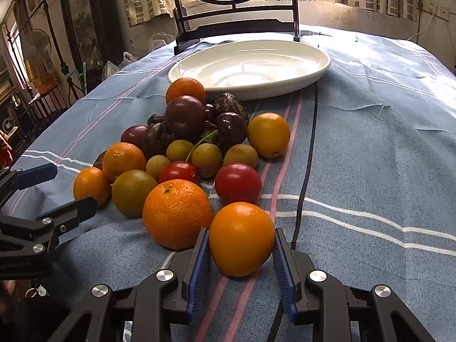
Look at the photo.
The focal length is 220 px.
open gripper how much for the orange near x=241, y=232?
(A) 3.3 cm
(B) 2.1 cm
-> (A)
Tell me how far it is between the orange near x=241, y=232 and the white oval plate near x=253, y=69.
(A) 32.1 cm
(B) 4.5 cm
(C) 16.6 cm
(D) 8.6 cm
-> (A)
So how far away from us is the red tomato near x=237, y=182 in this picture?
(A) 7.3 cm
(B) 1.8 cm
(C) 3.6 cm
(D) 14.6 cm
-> (D)
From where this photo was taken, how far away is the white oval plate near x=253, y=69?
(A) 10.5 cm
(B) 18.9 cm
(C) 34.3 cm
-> (C)
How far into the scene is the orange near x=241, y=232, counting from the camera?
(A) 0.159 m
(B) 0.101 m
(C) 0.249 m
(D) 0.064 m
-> (B)
